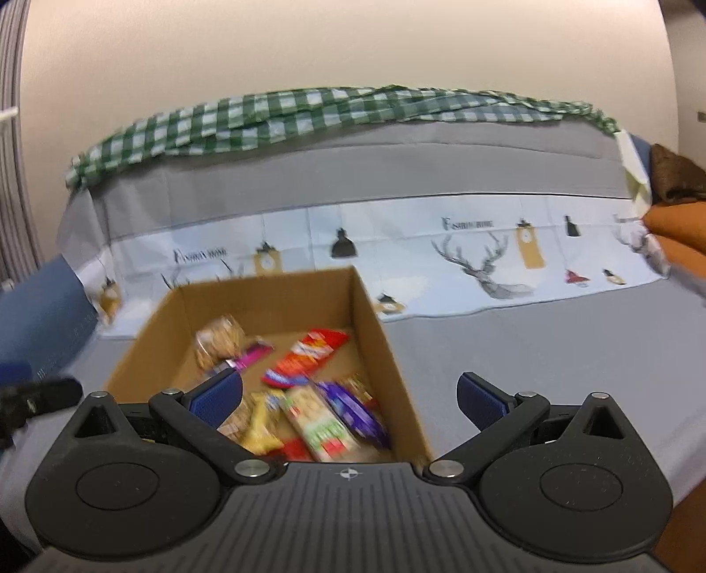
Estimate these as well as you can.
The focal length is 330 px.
Looking at this photo, is the spot at 210,262 or the spot at 565,379 farther from where the picture was taken?
Between the spot at 210,262 and the spot at 565,379, the one lying at greater depth is the spot at 210,262.

Please determine whether the spot at 468,61 is closer to the camera than the spot at 497,344. Write 1 for yes and 0 for no.
0

depth of the spot at 529,159
Seen from the camera, the spot at 529,159 lies at a depth of 73 cm.

the depth at the spot at 233,42?
The spot at 233,42 is at a depth of 66 cm.

Give me the depth of the spot at 260,148.
The photo places the spot at 260,148 at a depth of 65 cm.

How much is the distance from the spot at 529,159 to the spot at 210,262?
The distance from the spot at 529,159 to the spot at 210,262 is 84 cm.

How far is it from the spot at 233,42 over to the spot at 468,61?
The distance separating the spot at 233,42 and the spot at 468,61 is roughly 67 cm.

dist the spot at 497,344 to the spot at 260,148?
The actual distance between the spot at 497,344 and the spot at 260,148 is close to 61 cm.

